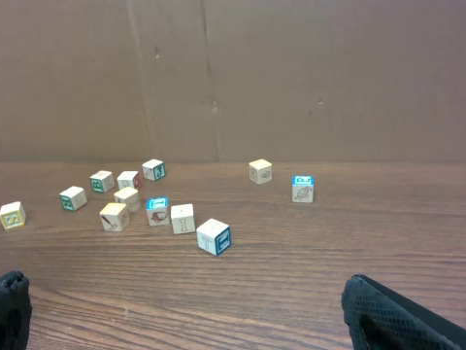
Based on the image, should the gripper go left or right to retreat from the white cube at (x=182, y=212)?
Right.
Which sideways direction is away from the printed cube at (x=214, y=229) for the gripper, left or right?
Left.
